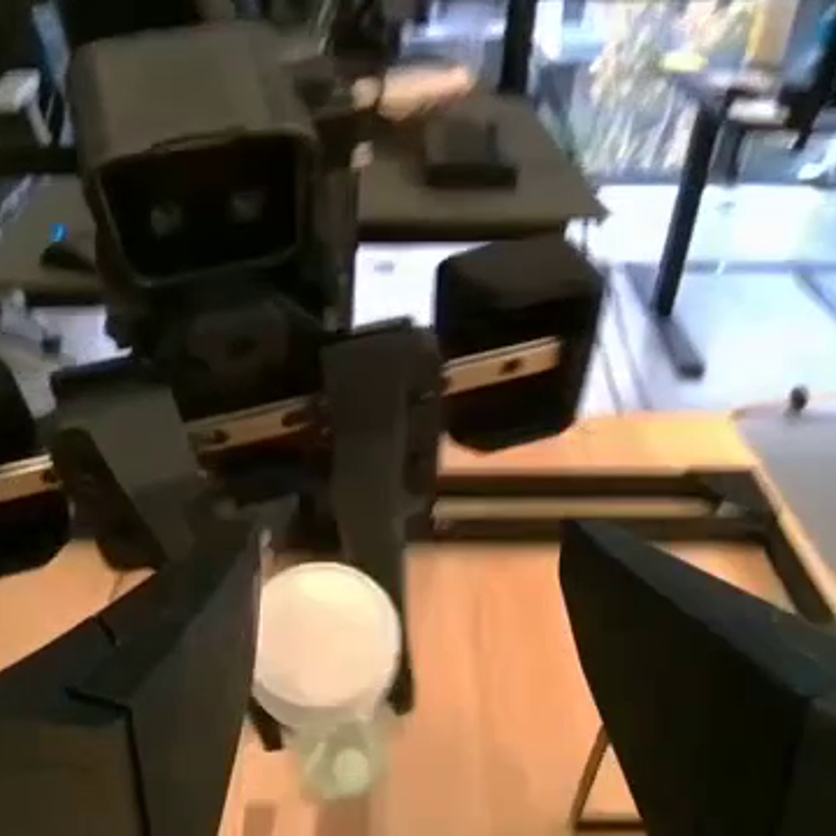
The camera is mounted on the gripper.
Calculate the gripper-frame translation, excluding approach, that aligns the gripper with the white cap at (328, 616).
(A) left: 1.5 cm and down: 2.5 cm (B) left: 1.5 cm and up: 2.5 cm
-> (A)
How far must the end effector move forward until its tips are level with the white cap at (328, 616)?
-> 1.7 cm
